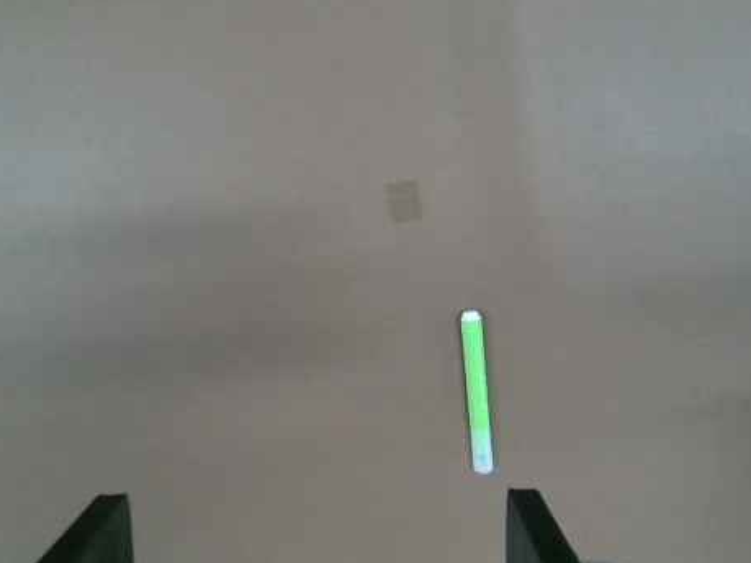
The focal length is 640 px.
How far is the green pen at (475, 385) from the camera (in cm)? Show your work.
Actual span ≈ 13.6 cm
Edges: (470, 309), (482, 473)
Span in pixels = √((482 - 470)² + (473 - 309)²) = 164 px
Distance = focal length × actual span / span in pixels = 640 × 13.6 / 164 = 53.1 cm
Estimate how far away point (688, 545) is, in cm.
51.4
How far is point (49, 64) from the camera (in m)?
0.481
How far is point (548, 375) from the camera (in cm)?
49.7
